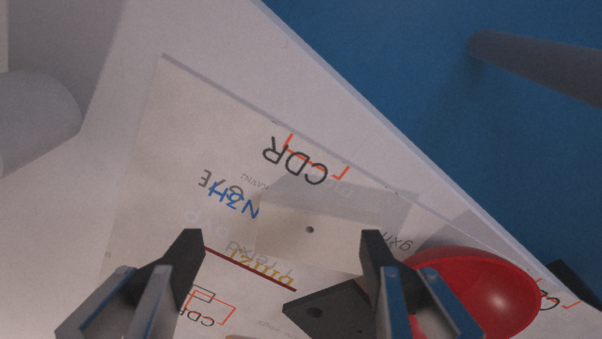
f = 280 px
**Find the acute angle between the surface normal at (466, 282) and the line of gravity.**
~0 degrees

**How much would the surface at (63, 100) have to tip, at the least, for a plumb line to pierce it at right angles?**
~87 degrees

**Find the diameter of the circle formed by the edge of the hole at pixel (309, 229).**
~0.6 cm

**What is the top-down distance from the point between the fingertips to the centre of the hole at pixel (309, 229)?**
~3.4 cm

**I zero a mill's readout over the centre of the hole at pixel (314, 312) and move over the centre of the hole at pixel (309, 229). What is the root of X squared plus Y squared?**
~10.5 cm

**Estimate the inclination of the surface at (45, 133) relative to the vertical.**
~3 degrees

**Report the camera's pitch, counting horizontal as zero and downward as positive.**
~59 degrees

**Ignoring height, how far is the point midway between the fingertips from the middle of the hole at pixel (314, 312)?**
~13.9 cm

